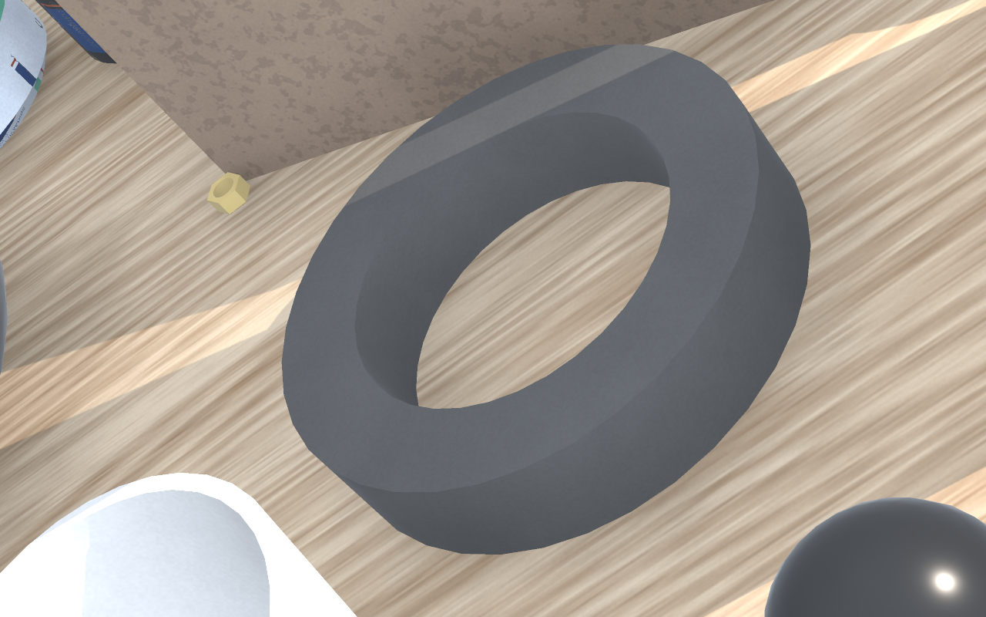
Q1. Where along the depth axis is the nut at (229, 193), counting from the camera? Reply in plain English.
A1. Around 49.8 cm.

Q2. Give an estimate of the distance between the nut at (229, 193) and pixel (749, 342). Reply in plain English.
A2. Roughly 18.7 cm in a straight line.

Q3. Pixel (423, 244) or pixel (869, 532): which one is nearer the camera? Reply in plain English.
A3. Pixel (869, 532) is closer to the camera.

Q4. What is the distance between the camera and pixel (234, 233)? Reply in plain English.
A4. Close to 49.5 cm.

